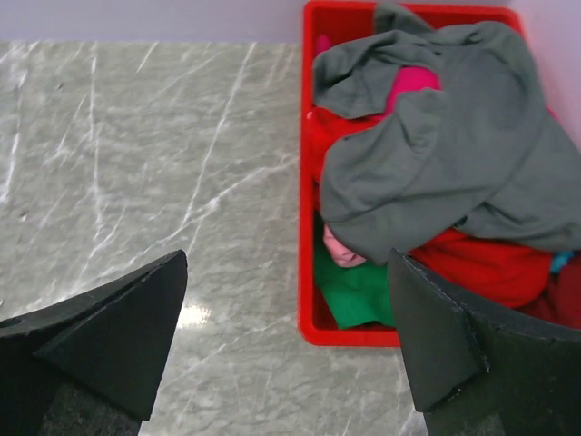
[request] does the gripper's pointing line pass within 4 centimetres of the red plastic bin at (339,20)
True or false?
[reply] false
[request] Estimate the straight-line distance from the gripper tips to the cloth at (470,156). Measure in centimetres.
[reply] About 24.3 centimetres from the cloth at (470,156).
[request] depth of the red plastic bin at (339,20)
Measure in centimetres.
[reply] Around 47.5 centimetres.
